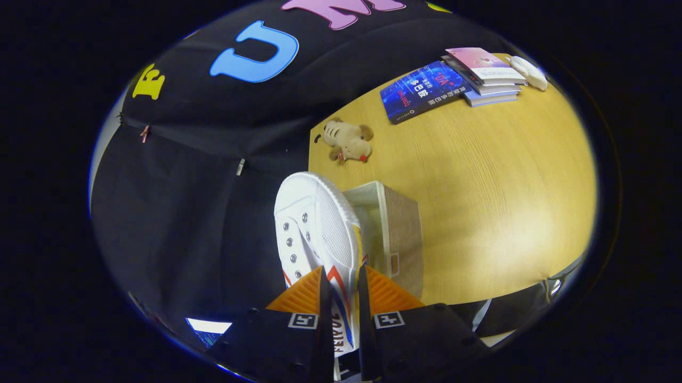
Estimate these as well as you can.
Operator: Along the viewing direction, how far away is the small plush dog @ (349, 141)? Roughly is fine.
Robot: 49 cm
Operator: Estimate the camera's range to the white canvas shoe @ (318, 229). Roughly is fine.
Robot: 14 cm
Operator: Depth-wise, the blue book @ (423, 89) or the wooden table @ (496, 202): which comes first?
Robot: the wooden table
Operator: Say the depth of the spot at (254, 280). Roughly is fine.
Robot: 70 cm
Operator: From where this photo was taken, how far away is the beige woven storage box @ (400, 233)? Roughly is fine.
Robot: 26 cm
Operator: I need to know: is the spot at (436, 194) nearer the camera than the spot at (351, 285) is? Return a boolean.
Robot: false
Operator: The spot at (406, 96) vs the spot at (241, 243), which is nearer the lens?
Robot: the spot at (406, 96)
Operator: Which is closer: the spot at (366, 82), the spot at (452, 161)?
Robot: the spot at (452, 161)
